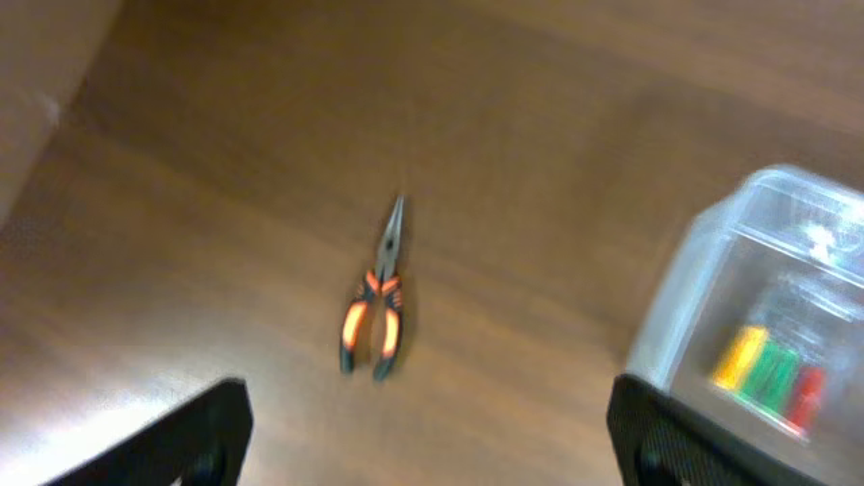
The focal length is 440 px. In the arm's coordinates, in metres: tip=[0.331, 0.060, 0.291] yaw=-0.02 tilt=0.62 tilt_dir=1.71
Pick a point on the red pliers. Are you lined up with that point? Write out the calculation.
Red pliers: at (382, 284)
Spot straight below the gripper: (471, 334)
Gap right in the picture ≈ -0.080 m
Gap up in the picture ≈ 0.044 m
Picture right, in the arm's axes = (cos(yaw), sin(yaw)) = (cos(-0.02), sin(-0.02)) = (1.000, -0.020)
Picture up, in the arm's axes = (-sin(yaw), cos(yaw)) = (0.020, 1.000)
Move = gap right × picture right + gap up × picture up = -0.080 × (1.000, -0.020) + 0.044 × (0.020, 1.000) = (-0.079, 0.046) m
Target = tip + move = (0.331, 0.060) + (-0.079, 0.046) = (0.252, 0.106) m
Distance to move = √((-0.079)² + 0.046²) = 0.091 m
Lined up (within 0.02 m)? 0.091 ≥ 0.02, so no
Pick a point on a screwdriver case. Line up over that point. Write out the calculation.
Screwdriver case: at (748, 350)
Spot straight below the gripper: (471, 334)
Gap right in the picture ≈ 0.232 m
Gap up in the picture ≈ -0.009 m
Picture right, in the arm's axes = (cos(yaw), sin(yaw)) = (cos(-0.02), sin(-0.02)) = (1.000, -0.020)
Picture up, in the arm's axes = (-sin(yaw), cos(yaw)) = (0.020, 1.000)
Move = gap right × picture right + gap up × picture up = 0.232 × (1.000, -0.020) + (-0.009) × (0.020, 1.000) = (0.232, -0.014) m
Target = tip + move = (0.331, 0.060) + (0.232, -0.014) = (0.563, 0.046) m
Distance to move = √(0.232² + (-0.014)²) = 0.232 m
Already lined up (within 0.02 m)? 0.232 ≥ 0.02, so no
